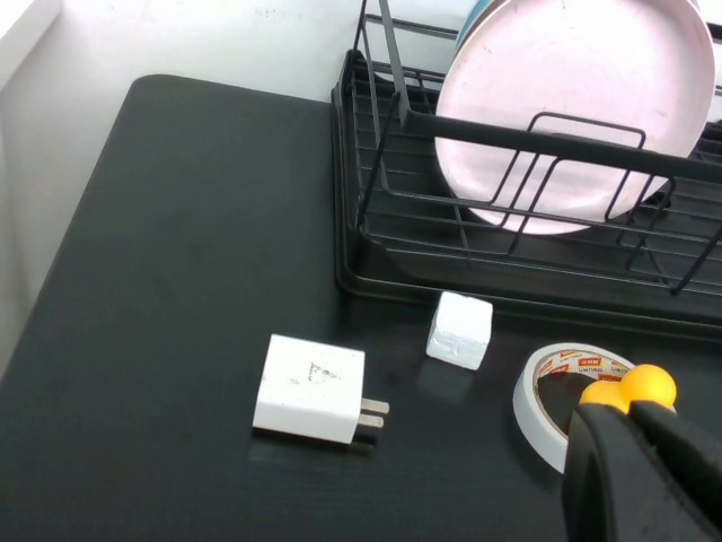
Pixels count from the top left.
Question: Suppose the white charger at [313, 390] is to be moved into the small white cube at [459, 330]'s column of the photo. Is the needed shift toward the left?
Answer: no

Question: To separate the white charger at [313, 390] from the small white cube at [459, 330] by inserting the gripper between them, on which side of the white charger at [313, 390] does it enter in the image, left or right?
Answer: right

